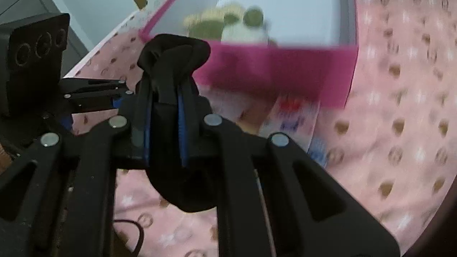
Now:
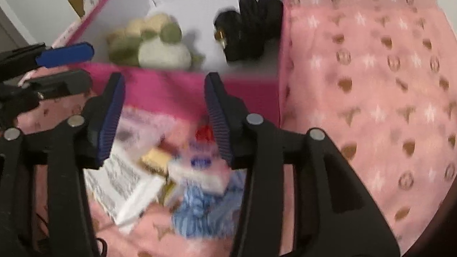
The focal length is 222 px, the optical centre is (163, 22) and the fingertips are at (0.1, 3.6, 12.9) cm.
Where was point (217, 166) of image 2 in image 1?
[302, 130]
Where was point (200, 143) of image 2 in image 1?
[285, 111]
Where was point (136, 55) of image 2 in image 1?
[219, 36]
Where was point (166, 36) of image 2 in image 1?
[251, 19]
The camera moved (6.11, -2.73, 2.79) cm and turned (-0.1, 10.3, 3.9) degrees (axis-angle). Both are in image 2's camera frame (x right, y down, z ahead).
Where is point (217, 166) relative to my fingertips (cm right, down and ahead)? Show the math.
In image 1: (302, 130)
Lens distortion: significant, but it mostly cancels in the depth
Without the rotation = (302, 130) rotated by (0.1, -10.3, -3.9) degrees = (258, 112)
Shift in y = 112 - 166 = -54 px
Pixels from centre = 112 - 22 = 90 px
Depth = (focal length · move down - pixels from centre · move ahead) / shift = (222 · (-2.73) - 90 · 2.79) / (-54) = (-606.06 - 251.1) / (-54) = -857.16 / (-54) = 15.9 cm
Right of the camera ≈ 4.7 cm
Down from the camera ≈ 12.5 cm
Offset = (right, down, depth) - fingertips = (4.7, 12.5, 15.9) - (0.1, 3.6, 12.9) = (4.6, 8.9, 3.0) cm
Between the fingers? no
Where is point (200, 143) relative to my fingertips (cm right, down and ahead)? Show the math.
In image 1: (285, 111)
Lens distortion: significant, but it mostly cancels in the depth
Without the rotation = (285, 111) rotated by (0.1, -10.3, -3.9) degrees = (242, 97)
Shift in y = 97 - 143 = -46 px
Pixels from centre = 97 - 22 = 75 px
Depth = (focal length · move down - pixels from centre · move ahead) / shift = (222 · (-2.73) - 75 · 2.79) / (-46) = (-606.06 - 209.25) / (-46) = -815.31 / (-46) = 17.7 cm
Right of the camera ≈ 3.3 cm
Down from the camera ≈ 10.9 cm
Offset = (right, down, depth) - fingertips = (3.3, 10.9, 17.7) - (0.1, 3.6, 12.9) = (3.2, 7.3, 4.8) cm
Between the fingers? no
